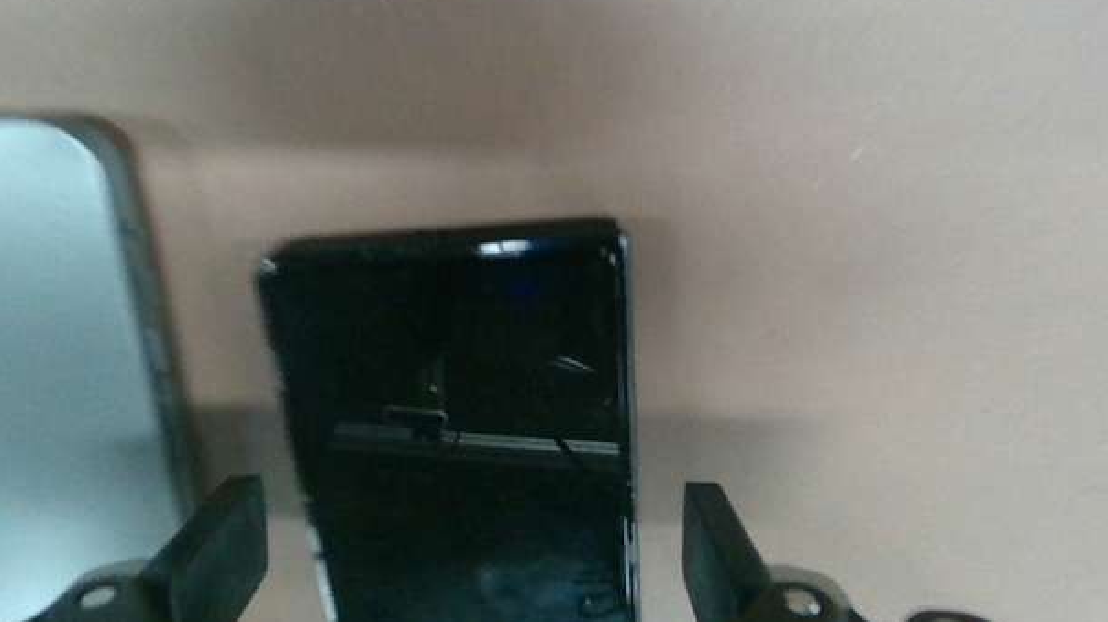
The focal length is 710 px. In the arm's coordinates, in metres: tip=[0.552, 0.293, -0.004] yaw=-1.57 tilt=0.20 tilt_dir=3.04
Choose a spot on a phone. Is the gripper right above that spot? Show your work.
Phone: pixel (463, 437)
Going straight down, the gripper lands at: (482, 498)
Error right in the picture ≈ -0.002 m
Error up in the picture ≈ 0.026 m
Picture right, in the arm's axes = (cos(yaw), sin(yaw)) = (cos(-1.57), sin(-1.57)) = (0.001, -1.000)
Picture up, in the arm's axes = (-sin(yaw), cos(yaw)) = (1.000, 0.001)
Move = error right × picture right + error up × picture up = -0.002 × (0.001, -1.000) + 0.026 × (1.000, 0.001) = (0.026, 0.002) m
New position = tip + move = (0.552, 0.293) + (0.026, 0.002) = (0.578, 0.295) m
Length of the move = √(0.026² + 0.002²) = 0.026 m
Lined up (within 0.02 m)? 0.026 ≥ 0.02, so no
